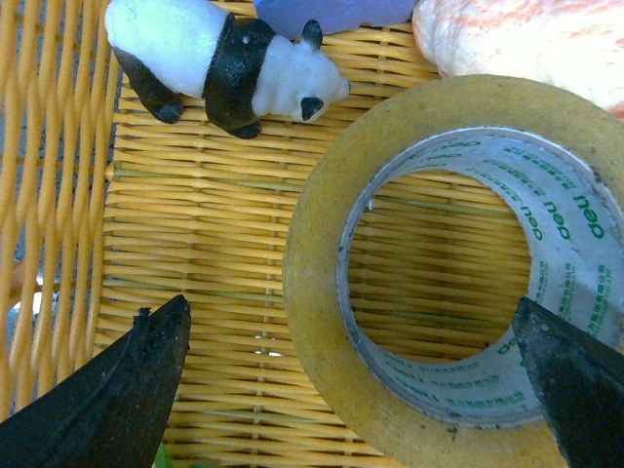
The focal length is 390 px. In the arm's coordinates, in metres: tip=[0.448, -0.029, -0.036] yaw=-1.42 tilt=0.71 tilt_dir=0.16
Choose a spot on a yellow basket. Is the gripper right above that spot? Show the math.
Yellow basket: at (129, 212)
Spot straight below the gripper: (350, 310)
Error right in the image ≈ -0.081 m
Error up in the image ≈ 0.038 m
Image right, in the arm's axes = (cos(yaw), sin(yaw)) = (cos(-1.42), sin(-1.42)) = (0.150, -0.989)
Image up, in the arm's axes = (-sin(yaw), cos(yaw)) = (0.989, 0.150)
Move = error right · image right + error up · image up = -0.081 · (0.150, -0.989) + 0.038 · (0.989, 0.150) = (0.025, 0.086) m
Goal = tip + move = (0.448, -0.029) + (0.025, 0.086) = (0.473, 0.057) m
Length of the move = √(0.025² + 0.086²) = 0.090 m
Lined up (within 0.02 m)? 0.090 ≥ 0.02, so no
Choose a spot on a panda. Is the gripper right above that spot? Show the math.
Panda: at (176, 48)
Spot straight below the gripper: (350, 310)
Error right in the image ≈ -0.050 m
Error up in the image ≈ 0.075 m
Image right, in the arm's axes = (cos(yaw), sin(yaw)) = (cos(-1.42), sin(-1.42)) = (0.150, -0.989)
Image up, in the arm's axes = (-sin(yaw), cos(yaw)) = (0.989, 0.150)
Move = error right · image right + error up · image up = -0.050 · (0.150, -0.989) + 0.075 · (0.989, 0.150) = (0.067, 0.061) m
Goal = tip + move = (0.448, -0.029) + (0.067, 0.061) = (0.515, 0.032) m
Length of the move = √(0.067² + 0.061²) = 0.091 m
Lined up (within 0.02 m)? 0.091 ≥ 0.02, so no
